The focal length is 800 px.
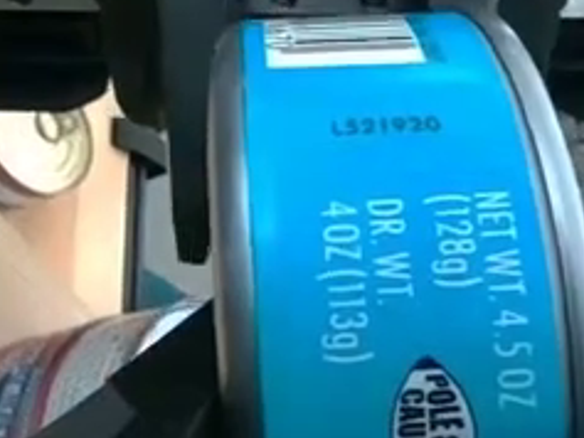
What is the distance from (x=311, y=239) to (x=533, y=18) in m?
0.103

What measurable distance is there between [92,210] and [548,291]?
524 mm

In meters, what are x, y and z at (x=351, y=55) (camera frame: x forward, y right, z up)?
(0.083, 0.006, 0.017)

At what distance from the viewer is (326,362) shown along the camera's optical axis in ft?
0.227

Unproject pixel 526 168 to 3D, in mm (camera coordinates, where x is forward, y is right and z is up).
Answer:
(74, 22, 5)

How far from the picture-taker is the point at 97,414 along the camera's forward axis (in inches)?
2.75

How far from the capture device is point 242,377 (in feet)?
0.232

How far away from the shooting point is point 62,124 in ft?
1.658

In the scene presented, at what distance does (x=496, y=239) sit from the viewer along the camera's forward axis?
0.234 ft

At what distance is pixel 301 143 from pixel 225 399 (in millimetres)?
24

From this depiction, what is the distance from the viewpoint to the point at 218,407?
7.5cm

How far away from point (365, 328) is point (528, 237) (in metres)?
0.017

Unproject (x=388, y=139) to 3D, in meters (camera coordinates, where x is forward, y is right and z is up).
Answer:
(0.075, 0.009, 0.008)

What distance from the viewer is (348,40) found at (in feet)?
0.282

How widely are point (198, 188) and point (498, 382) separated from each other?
68 mm

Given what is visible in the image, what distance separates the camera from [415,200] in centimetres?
7.2

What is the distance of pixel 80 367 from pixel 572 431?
0.164 metres

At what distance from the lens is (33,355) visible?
230mm
